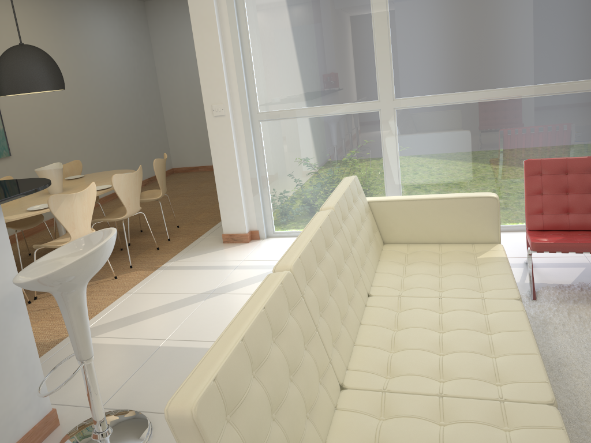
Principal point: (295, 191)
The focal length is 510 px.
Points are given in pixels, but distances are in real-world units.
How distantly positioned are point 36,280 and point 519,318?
2026mm

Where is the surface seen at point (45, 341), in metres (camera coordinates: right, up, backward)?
(-1.73, -1.04, -3.54)

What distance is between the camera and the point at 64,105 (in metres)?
7.17

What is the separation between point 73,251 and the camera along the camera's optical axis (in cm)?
239

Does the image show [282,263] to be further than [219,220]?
No

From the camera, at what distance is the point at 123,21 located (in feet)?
28.2

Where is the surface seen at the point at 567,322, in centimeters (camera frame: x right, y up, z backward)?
(159, -77, -299)

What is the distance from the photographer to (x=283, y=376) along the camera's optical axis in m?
1.51

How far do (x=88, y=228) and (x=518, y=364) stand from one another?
355 cm

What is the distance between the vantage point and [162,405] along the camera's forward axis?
2658 mm

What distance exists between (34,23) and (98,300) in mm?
4417

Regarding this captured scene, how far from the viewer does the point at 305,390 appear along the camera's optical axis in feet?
5.28

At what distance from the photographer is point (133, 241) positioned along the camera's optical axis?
5669mm

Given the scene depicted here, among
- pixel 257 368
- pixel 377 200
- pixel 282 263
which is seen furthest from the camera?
pixel 377 200

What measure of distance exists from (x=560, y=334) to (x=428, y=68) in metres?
2.48

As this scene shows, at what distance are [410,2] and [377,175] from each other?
154cm

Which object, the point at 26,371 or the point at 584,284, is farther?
the point at 584,284

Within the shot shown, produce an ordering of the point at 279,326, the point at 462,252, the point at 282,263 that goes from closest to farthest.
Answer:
the point at 279,326, the point at 282,263, the point at 462,252

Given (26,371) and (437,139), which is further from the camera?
(437,139)

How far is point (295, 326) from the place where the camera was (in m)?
1.70

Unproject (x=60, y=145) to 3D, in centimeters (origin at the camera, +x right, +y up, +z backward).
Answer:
(-324, 64, -706)

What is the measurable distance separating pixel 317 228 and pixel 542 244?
1.73m

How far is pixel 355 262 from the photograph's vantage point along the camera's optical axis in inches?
102
